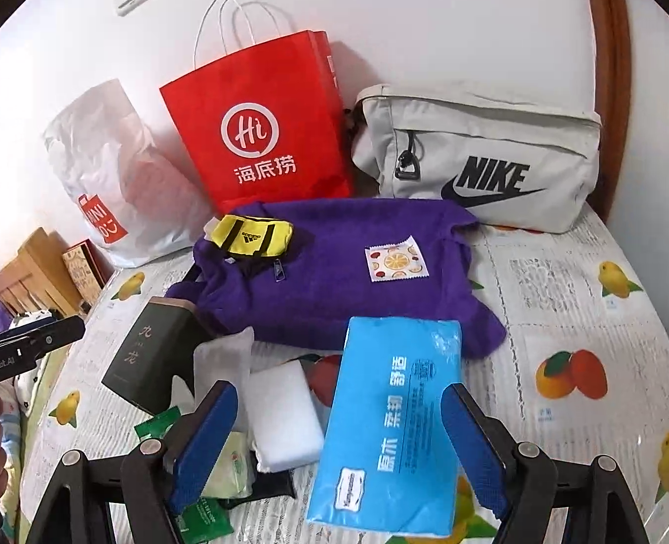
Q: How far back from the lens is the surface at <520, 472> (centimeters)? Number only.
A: 5.7
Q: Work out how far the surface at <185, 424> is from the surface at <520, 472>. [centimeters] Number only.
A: 9.9
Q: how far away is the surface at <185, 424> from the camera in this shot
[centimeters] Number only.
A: 7.7
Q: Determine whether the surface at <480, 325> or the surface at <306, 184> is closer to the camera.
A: surface at <480, 325>
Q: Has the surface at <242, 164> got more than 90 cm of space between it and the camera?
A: no
